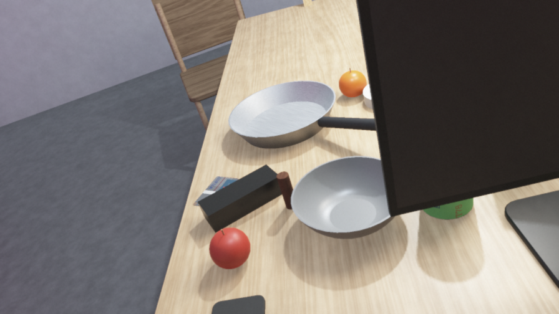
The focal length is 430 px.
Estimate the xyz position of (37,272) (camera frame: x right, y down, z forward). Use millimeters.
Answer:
(-1096, 525, 1966)

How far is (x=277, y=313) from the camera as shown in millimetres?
562

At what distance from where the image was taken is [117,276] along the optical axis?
1.810m

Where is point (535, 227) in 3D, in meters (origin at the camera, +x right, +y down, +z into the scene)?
(0.330, 0.090, 0.558)

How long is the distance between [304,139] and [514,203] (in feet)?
1.337

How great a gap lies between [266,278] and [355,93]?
19.87 inches

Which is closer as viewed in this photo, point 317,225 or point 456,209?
point 456,209

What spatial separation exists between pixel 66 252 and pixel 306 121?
1.609m

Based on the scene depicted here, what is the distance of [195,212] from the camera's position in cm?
78.6

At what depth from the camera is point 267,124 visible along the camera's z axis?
0.977 meters

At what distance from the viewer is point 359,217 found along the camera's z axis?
66.3 centimetres

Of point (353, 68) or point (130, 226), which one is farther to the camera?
point (130, 226)

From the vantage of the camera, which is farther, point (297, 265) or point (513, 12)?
point (297, 265)

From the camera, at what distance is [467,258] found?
55.7cm

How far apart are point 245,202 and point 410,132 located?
0.368 meters

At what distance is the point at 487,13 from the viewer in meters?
0.370

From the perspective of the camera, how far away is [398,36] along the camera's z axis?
0.377m
